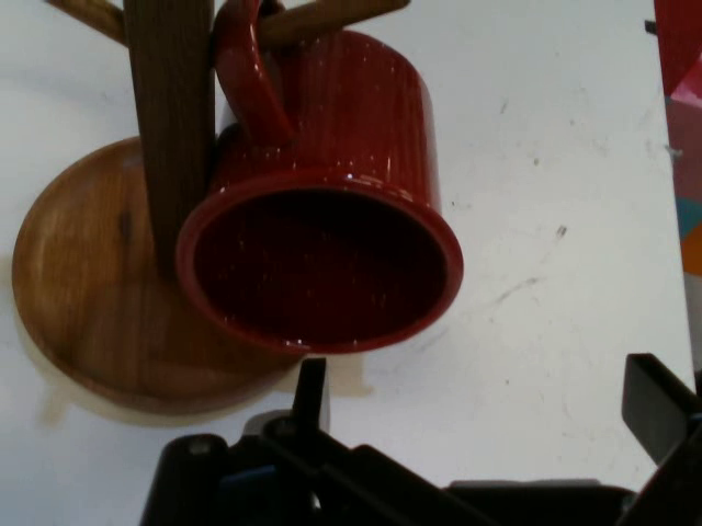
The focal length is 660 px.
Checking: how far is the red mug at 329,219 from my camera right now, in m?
Around 0.307m.
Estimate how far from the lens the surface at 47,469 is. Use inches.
The depth is 10.4in.
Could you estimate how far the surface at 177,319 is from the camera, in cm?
Approximately 29.8cm.
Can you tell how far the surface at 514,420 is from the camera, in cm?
Looks like 30.7cm.
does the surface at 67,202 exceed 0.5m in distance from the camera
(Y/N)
N
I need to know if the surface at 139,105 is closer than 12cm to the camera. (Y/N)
N
